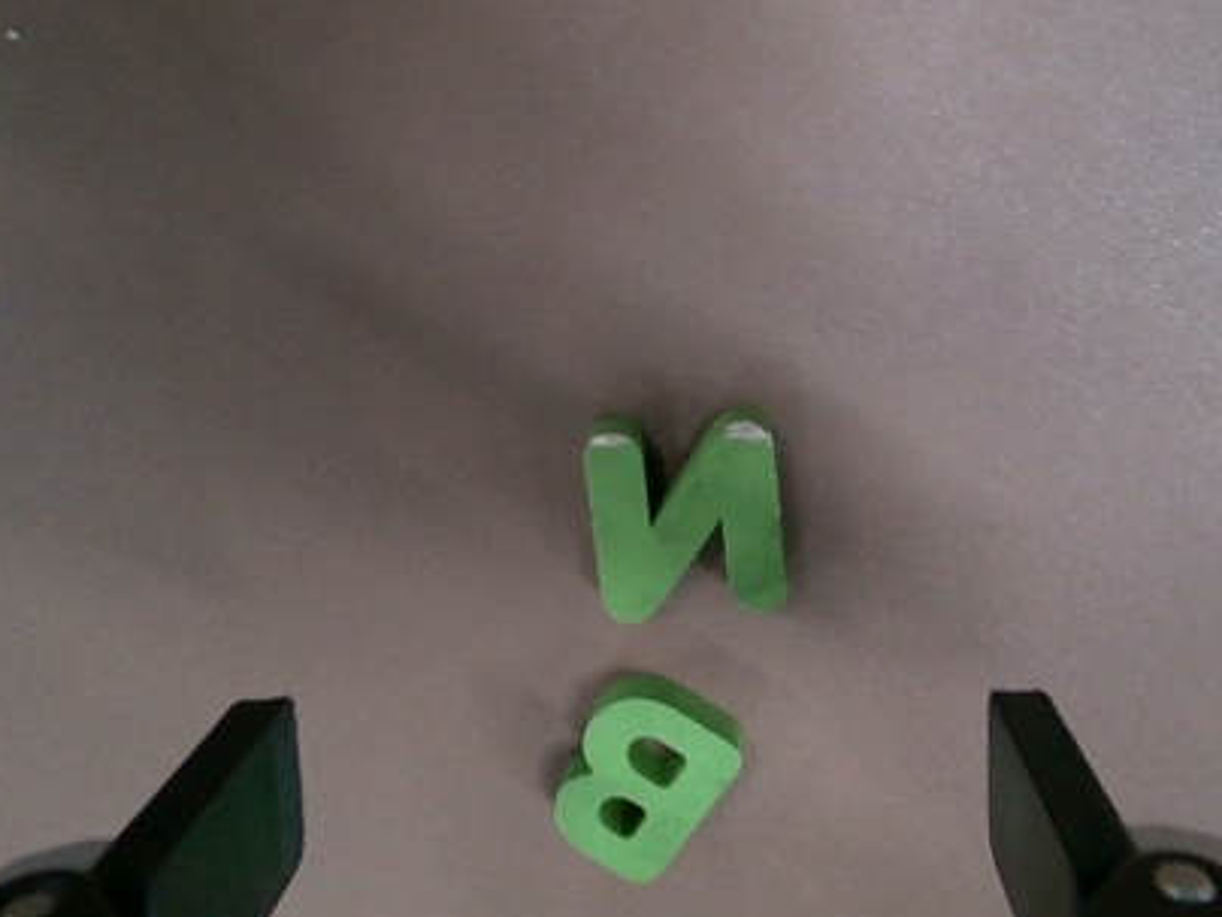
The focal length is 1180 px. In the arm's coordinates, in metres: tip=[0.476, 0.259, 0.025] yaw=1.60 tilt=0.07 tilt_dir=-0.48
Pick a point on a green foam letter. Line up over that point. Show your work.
Green foam letter: at (657, 767)
Going straight down, the gripper lands at: (660, 613)
Error right in the picture ≈ -0.001 m
Error up in the picture ≈ -0.026 m
Picture right, in the arm's axes = (cos(yaw), sin(yaw)) = (cos(1.60), sin(1.60)) = (-0.029, 1.000)
Picture up, in the arm's axes = (-sin(yaw), cos(yaw)) = (-1.000, -0.029)
Move = error right × picture right + error up × picture up = -0.001 × (-0.029, 1.000) + (-0.026) × (-1.000, -0.029) = (0.026, 0.000) m
Goal = tip + move = (0.476, 0.259) + (0.026, 0.000) = (0.502, 0.259) m
Length of the move = √(0.026² + 0.000²) = 0.026 m
Lined up already (within 0.02 m)? 0.026 ≥ 0.02, so no
